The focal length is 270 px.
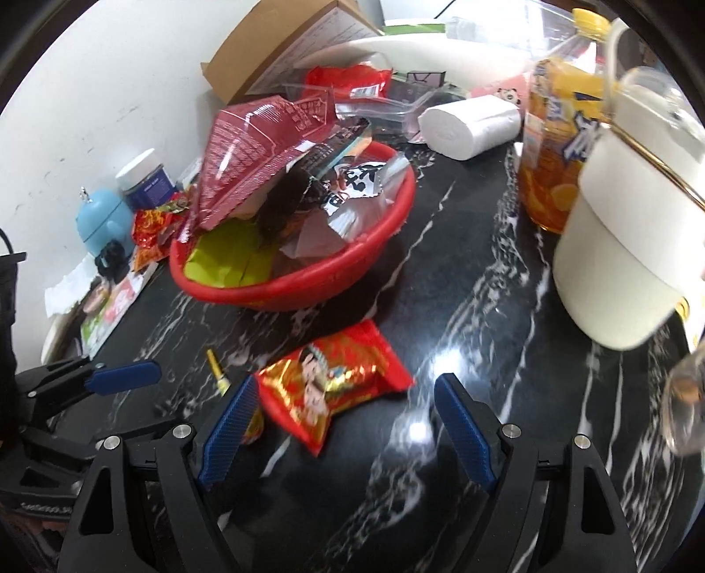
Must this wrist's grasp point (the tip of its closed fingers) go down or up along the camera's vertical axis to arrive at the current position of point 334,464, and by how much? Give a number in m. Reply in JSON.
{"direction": "down", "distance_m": 0.047}

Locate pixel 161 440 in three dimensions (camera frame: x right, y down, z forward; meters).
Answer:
(-0.058, 0.044, 0.062)

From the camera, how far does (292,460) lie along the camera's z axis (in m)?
0.125

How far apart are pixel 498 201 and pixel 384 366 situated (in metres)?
0.195

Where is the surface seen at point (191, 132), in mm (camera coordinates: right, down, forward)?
(-275, -298, 355)

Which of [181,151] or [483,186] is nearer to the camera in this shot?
[483,186]

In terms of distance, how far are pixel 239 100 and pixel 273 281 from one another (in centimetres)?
38.4

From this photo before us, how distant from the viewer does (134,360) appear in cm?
18.5

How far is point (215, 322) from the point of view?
19.1cm

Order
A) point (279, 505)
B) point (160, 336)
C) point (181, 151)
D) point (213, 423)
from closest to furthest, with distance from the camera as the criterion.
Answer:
point (213, 423) → point (279, 505) → point (160, 336) → point (181, 151)

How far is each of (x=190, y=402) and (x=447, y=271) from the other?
0.654 feet

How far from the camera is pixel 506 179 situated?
0.233 m

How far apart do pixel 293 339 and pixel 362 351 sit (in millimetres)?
54

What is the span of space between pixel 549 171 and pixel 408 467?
21.5cm

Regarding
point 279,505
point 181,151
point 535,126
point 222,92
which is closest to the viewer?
point 279,505

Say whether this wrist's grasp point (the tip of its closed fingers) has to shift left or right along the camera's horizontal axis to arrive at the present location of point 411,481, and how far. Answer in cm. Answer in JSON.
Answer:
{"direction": "right", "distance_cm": 3.0}

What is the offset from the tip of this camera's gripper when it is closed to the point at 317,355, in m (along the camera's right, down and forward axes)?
(-0.016, -0.009, 0.007)

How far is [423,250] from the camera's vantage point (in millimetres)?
193

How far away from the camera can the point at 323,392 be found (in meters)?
0.120

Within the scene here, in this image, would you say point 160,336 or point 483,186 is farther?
point 483,186

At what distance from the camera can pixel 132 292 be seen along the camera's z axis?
23.5 centimetres

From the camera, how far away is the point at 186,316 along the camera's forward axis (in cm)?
20.2

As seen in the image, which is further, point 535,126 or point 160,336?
point 160,336

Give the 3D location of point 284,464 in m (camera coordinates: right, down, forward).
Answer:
(-0.033, 0.088, 0.125)

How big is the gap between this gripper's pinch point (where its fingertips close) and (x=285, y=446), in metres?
0.055

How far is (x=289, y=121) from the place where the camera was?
10.0 cm

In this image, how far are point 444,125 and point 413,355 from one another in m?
0.255
